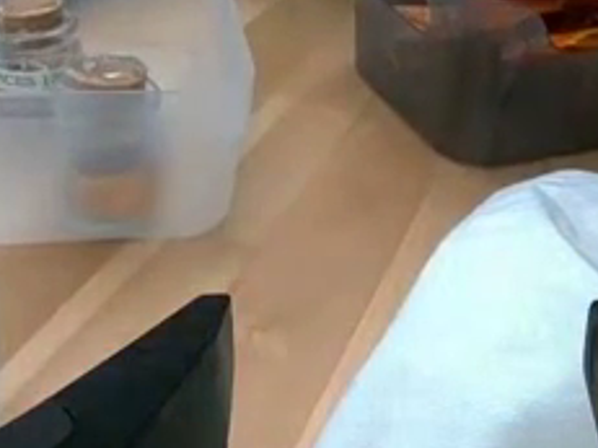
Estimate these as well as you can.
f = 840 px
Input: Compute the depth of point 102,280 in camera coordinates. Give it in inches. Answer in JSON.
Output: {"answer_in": 12.2}
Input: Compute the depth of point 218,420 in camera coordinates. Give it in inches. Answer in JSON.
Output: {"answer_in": 3.8}
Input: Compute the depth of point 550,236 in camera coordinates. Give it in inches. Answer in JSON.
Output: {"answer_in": 8.8}
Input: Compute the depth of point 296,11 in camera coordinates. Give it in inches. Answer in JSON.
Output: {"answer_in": 20.5}
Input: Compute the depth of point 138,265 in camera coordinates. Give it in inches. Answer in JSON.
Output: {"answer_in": 12.5}
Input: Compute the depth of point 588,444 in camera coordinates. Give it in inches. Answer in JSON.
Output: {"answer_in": 7.2}
